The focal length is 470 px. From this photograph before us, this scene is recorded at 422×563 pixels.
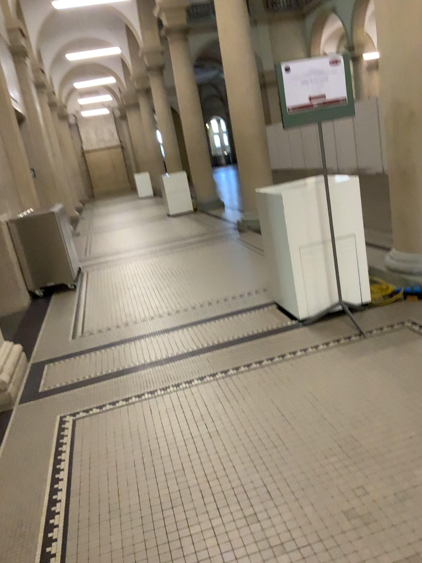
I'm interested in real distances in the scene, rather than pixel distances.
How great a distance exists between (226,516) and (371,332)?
1.78 m

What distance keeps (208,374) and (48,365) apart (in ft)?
4.48

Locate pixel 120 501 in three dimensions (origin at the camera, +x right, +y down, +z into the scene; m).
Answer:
(-0.39, 0.96, 2.03)

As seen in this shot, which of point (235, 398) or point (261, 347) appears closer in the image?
point (235, 398)

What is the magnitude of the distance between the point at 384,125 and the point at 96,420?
3.06 metres

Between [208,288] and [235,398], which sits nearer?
[235,398]

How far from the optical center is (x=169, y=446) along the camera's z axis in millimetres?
2355

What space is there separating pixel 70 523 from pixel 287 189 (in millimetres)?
2455

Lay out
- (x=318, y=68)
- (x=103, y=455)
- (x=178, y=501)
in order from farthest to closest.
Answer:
(x=318, y=68)
(x=103, y=455)
(x=178, y=501)

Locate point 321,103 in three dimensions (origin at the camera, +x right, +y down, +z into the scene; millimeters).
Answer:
(709, -1147, 3057)

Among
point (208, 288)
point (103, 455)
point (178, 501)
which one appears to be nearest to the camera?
point (178, 501)

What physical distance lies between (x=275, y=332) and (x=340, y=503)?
174 cm

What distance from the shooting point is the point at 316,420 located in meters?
2.33

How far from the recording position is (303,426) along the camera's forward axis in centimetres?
230

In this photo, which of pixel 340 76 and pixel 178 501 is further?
pixel 340 76

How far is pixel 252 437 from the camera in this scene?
2299 mm

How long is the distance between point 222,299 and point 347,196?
4.99 ft

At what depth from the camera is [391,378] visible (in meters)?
2.57

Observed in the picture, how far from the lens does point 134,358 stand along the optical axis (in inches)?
137

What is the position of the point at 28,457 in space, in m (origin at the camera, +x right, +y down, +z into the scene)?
(-0.97, 0.94, 2.48)

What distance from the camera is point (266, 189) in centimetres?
342

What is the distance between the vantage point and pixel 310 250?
3492mm

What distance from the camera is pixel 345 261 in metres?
3.59
